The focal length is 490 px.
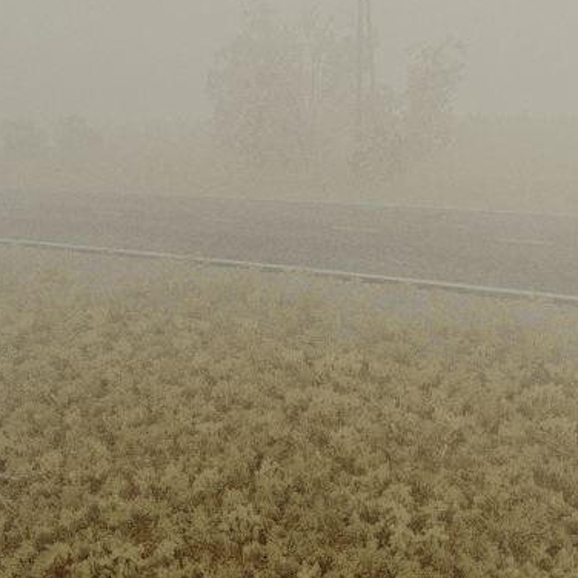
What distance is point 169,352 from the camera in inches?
489

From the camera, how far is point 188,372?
11.7 meters

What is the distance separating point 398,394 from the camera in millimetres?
9839

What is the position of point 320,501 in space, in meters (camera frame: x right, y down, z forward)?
(0.48, 3.23, 7.03)

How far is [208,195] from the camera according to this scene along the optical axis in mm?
25259

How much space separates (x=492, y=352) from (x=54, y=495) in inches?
374

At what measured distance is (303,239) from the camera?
18.3 m

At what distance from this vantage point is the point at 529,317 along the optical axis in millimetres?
12458

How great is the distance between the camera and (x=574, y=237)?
53.6ft

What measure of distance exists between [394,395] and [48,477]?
6.94 metres

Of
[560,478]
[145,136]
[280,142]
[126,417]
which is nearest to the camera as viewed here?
[560,478]

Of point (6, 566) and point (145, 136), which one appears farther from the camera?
point (145, 136)

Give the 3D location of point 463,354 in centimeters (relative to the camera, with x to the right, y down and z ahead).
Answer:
(411, 157, 1125)

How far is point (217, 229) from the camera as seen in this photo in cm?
2000

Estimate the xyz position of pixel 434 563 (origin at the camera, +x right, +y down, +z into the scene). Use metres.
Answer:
(2.05, 3.87, 6.37)

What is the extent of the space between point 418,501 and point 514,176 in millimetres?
20875

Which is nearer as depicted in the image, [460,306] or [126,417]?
[126,417]

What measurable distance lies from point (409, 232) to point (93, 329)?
435 inches

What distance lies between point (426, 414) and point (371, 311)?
4280 mm

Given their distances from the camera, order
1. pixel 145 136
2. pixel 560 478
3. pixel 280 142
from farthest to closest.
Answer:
pixel 145 136
pixel 280 142
pixel 560 478

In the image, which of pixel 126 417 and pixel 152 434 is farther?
pixel 126 417
